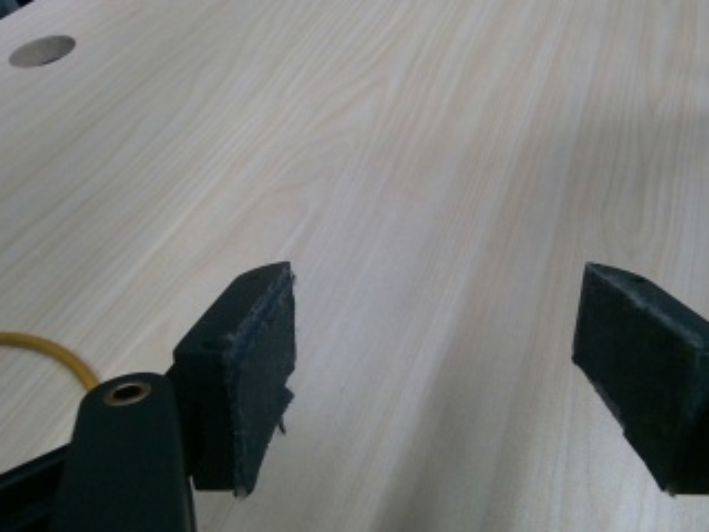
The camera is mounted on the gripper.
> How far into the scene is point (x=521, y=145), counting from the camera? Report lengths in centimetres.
About 27.1 cm
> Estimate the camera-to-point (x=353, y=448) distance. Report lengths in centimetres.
About 17.9 cm
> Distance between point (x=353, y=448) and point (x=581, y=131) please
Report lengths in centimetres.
About 22.0 cm
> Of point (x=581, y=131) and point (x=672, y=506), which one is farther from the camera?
Point (x=581, y=131)
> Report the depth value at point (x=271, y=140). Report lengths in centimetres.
About 29.6 cm
